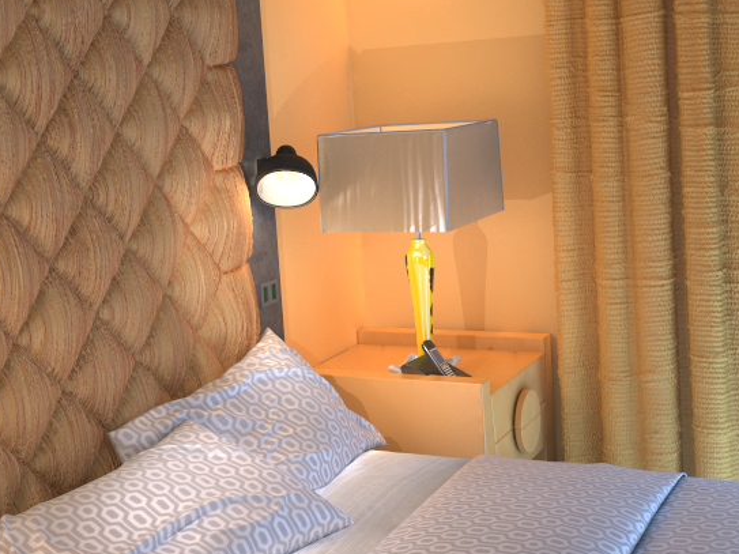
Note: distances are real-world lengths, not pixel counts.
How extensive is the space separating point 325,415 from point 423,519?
0.61 metres

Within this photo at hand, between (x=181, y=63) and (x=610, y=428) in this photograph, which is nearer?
(x=181, y=63)

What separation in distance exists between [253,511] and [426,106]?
1.95 metres

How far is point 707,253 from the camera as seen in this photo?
3685mm

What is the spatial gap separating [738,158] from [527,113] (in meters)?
0.72

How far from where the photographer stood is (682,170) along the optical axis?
3.70 meters

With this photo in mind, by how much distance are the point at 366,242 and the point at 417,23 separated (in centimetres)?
81

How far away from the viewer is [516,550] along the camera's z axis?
251cm

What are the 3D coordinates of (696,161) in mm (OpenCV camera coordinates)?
(971, -347, 3658)

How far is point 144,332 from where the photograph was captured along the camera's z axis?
306cm

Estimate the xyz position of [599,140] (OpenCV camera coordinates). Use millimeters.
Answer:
(707, -421, 3757)

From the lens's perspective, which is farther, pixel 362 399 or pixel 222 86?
pixel 362 399

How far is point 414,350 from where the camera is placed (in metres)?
4.24

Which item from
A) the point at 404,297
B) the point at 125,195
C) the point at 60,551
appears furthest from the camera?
the point at 404,297

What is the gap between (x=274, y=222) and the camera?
373cm

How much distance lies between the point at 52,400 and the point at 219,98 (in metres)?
1.04

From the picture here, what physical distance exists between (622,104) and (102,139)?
168 centimetres

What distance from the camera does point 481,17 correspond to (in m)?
4.07

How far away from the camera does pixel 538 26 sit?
4.00 meters

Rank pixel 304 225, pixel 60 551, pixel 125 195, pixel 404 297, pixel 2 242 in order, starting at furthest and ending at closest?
1. pixel 404 297
2. pixel 304 225
3. pixel 125 195
4. pixel 2 242
5. pixel 60 551

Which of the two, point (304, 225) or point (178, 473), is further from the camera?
point (304, 225)

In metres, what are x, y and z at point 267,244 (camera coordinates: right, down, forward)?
(-0.31, -0.10, 3.69)

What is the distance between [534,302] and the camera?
418 cm
